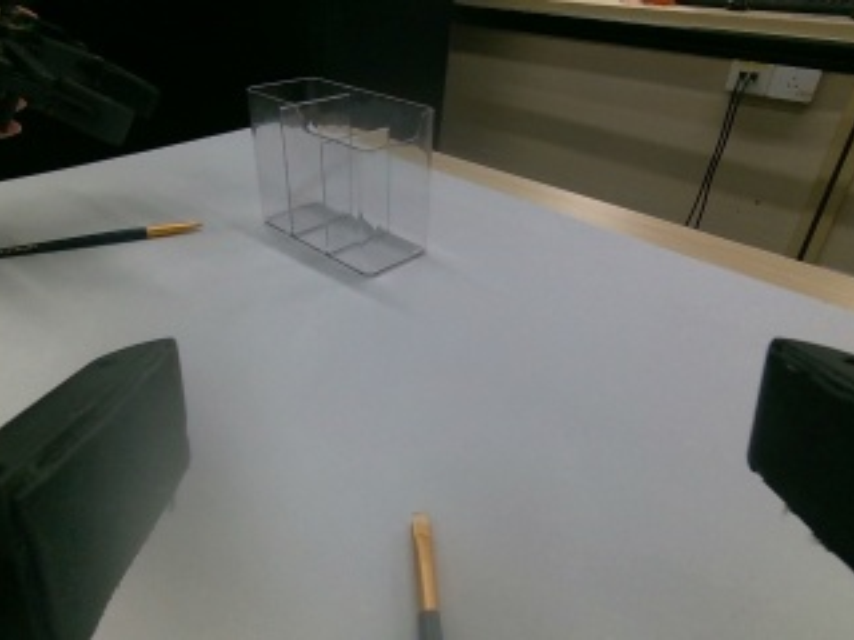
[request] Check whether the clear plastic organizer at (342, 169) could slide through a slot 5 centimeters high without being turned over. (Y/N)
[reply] N.
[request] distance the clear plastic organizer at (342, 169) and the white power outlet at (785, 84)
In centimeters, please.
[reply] Roughly 127.5 centimeters.
